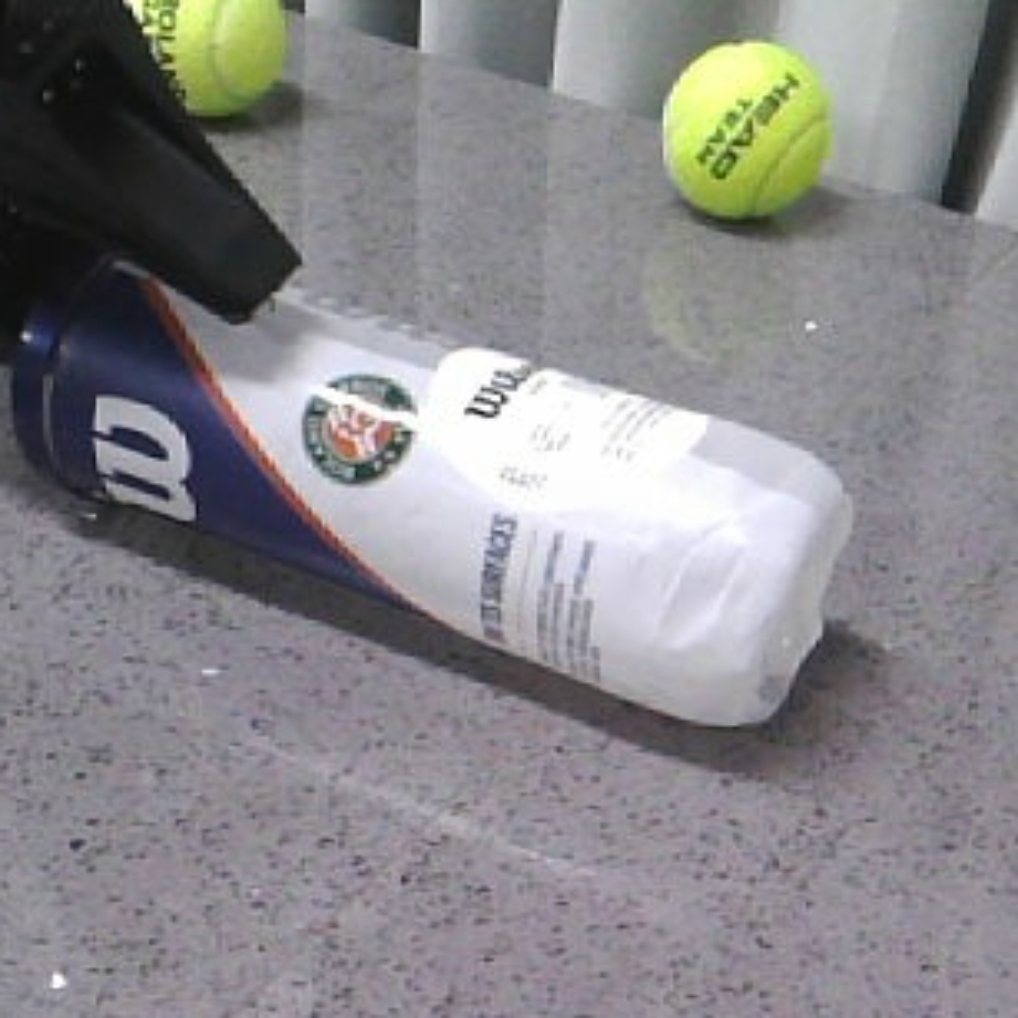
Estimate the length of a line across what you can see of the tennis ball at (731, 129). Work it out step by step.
True size ~ 6.4 cm
Edges: (664, 129), (830, 129)
Size in pixels = 830 - 664 = 166 px
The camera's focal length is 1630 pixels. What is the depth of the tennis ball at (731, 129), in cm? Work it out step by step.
Depth = focal length * true size / size in pixels = 1630 * 6.4 / 166 = 62.8 cm
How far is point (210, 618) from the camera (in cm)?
44.0
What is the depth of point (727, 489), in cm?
38.4
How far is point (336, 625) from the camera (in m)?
0.444
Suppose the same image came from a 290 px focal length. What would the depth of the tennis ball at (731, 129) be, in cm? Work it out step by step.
Depth = focal length * true size / size in pixels = 290 * 6.4 / 166 = 11.2 cm
